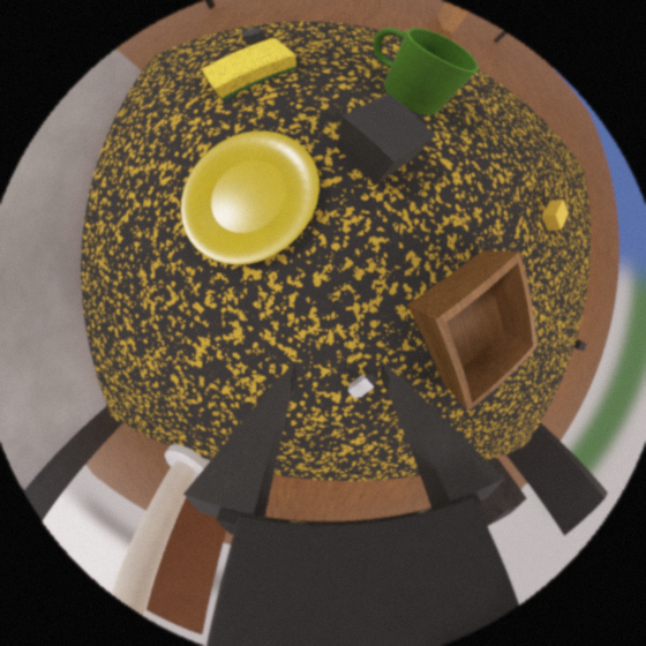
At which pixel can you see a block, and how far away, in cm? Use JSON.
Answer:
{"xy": [382, 137], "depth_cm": 11.7}

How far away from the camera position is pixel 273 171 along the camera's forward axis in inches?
6.67

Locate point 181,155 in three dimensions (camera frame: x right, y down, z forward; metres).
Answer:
(-0.167, -0.199, 0.157)

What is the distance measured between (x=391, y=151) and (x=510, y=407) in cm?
44.4

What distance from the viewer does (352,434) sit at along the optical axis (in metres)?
0.260

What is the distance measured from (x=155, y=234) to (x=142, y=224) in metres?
0.031

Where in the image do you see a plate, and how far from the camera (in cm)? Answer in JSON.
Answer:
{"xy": [249, 197], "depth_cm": 17.6}

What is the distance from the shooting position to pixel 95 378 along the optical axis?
267mm

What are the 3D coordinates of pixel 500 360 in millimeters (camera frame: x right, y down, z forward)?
(215, 46, 195)

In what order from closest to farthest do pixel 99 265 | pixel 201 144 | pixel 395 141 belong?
pixel 395 141, pixel 201 144, pixel 99 265

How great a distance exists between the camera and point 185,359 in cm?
22.6

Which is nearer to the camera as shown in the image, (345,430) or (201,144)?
(201,144)

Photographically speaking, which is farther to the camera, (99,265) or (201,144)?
(99,265)

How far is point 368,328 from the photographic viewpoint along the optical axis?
219mm

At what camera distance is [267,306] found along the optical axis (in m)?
0.211

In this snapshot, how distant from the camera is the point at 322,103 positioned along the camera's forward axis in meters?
0.147

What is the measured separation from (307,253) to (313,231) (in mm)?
22

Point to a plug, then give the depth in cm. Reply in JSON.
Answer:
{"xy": [362, 384], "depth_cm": 22.6}

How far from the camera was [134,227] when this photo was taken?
0.177 m

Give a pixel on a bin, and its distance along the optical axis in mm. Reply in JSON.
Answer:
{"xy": [480, 327], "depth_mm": 220}

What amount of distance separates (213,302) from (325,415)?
0.188 meters
